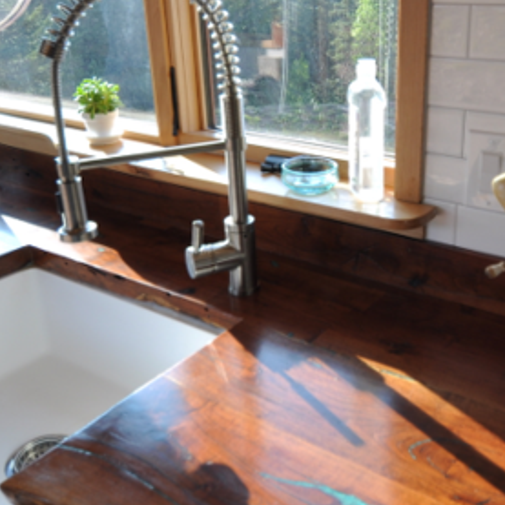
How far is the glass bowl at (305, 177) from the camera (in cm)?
124.0
